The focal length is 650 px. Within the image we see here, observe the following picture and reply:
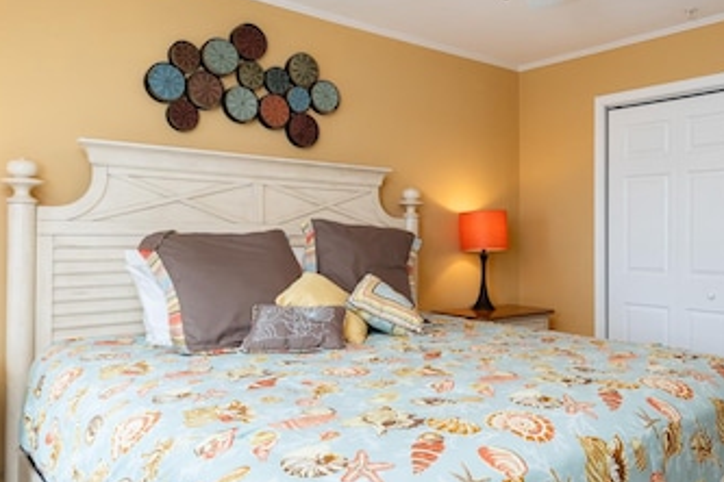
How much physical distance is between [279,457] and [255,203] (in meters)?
2.08

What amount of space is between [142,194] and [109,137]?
287 mm

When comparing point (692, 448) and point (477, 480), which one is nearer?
point (477, 480)

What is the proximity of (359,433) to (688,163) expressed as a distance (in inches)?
117

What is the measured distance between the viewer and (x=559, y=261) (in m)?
4.14

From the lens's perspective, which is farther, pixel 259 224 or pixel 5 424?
pixel 259 224

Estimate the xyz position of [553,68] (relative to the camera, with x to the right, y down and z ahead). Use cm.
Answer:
(129, -116, 419)

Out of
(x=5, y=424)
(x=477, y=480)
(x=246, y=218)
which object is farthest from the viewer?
(x=246, y=218)

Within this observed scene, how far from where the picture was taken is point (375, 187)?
3607mm

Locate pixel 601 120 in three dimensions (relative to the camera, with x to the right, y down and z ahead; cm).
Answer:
(149, -75, 387)

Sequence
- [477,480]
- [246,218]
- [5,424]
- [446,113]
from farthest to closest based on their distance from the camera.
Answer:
[446,113], [246,218], [5,424], [477,480]

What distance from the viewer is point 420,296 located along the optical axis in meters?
3.91

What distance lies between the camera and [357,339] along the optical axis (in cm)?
249

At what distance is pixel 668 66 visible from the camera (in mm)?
3529

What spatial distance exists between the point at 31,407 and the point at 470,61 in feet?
10.2

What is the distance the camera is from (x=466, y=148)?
412 cm

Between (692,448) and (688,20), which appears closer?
(692,448)

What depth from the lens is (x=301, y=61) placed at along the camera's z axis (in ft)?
11.1

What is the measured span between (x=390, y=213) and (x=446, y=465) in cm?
263

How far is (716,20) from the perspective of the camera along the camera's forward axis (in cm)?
330

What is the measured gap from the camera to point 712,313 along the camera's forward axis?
340cm

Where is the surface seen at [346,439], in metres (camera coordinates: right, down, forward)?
(-0.02, 0.39, 1.28)

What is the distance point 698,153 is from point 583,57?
3.24ft
